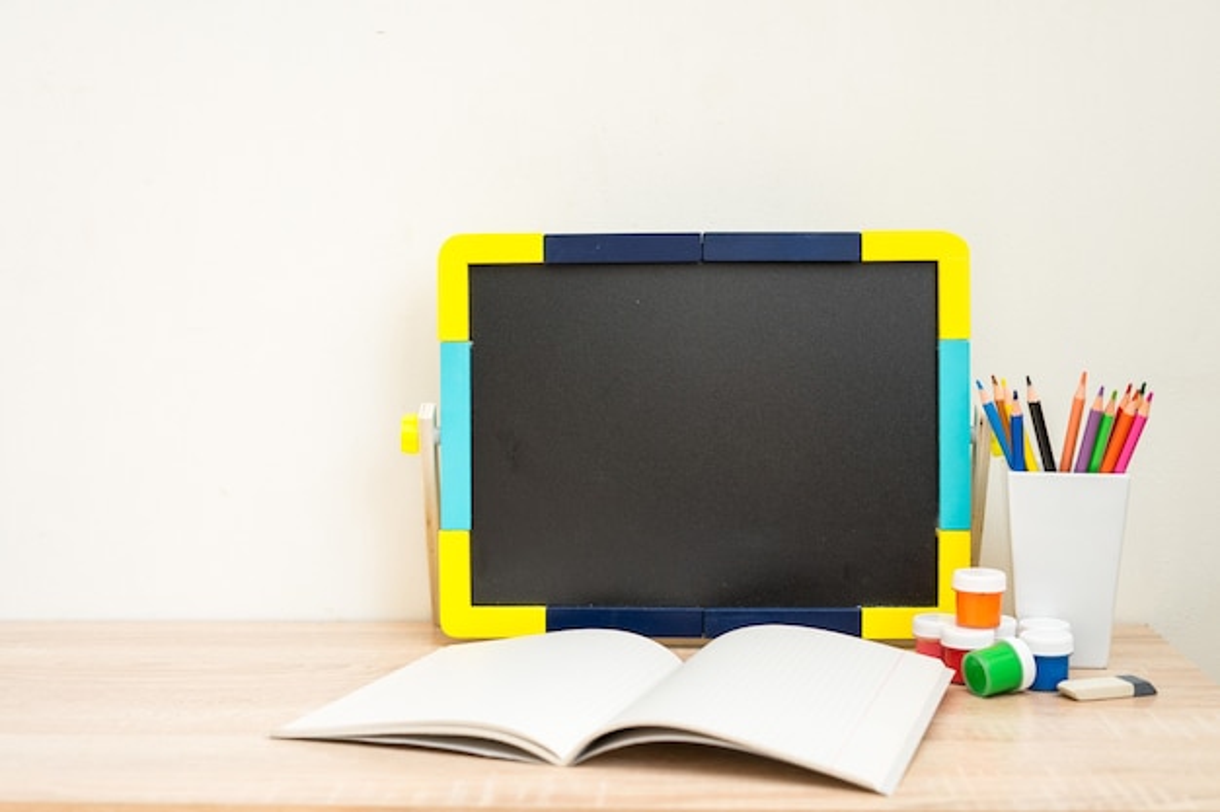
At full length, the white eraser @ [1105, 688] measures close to 4.9 cm.
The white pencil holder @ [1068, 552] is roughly 6.0 cm across.
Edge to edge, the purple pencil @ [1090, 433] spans 0.7 cm.
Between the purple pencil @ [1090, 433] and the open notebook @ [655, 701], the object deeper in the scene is the purple pencil.
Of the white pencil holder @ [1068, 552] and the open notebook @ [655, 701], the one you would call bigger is the open notebook.
